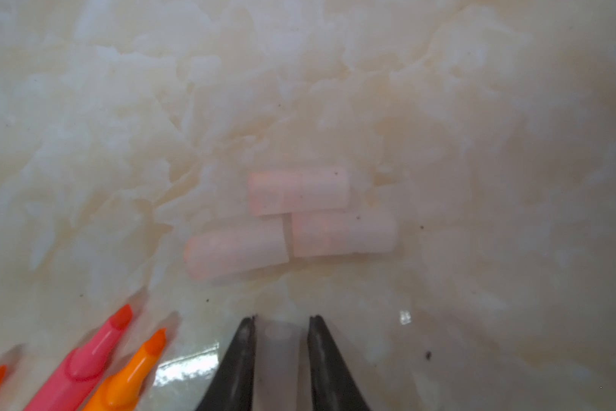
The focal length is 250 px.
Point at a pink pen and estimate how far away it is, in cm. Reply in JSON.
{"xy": [76, 376], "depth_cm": 8.9}
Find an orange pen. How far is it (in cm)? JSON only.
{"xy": [114, 398], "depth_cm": 8.8}
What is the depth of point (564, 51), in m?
0.10
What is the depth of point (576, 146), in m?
0.10
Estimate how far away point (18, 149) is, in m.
0.11
